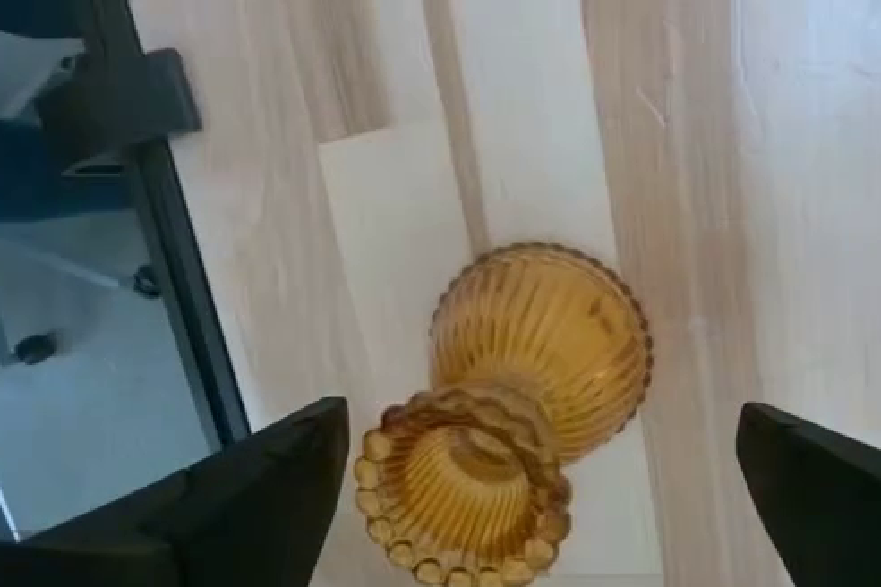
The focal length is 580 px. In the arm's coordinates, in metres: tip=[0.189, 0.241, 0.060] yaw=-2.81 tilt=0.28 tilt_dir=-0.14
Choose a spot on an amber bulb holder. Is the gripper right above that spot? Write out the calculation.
Amber bulb holder: at (539, 331)
Going straight down, the gripper lands at: (566, 374)
Offset right in the image ≈ -0.007 m
Offset up in the image ≈ 0.008 m
Image right, in the arm's axes = (cos(yaw), sin(yaw)) = (cos(-2.81), sin(-2.81)) = (-0.946, -0.326)
Image up, in the arm's axes = (-sin(yaw), cos(yaw)) = (0.326, -0.946)
Move = offset right · image right + offset up · image up = -0.007 · (-0.946, -0.326) + 0.008 · (0.326, -0.946) = (0.009, -0.005) m
Goal = tip + move = (0.189, 0.241) + (0.009, -0.005) = (0.198, 0.236) m
Length of the move = √(0.009² + (-0.005)²) = 0.010 m
Lined up (within 0.02 m)? 0.010 < 0.02, so yes
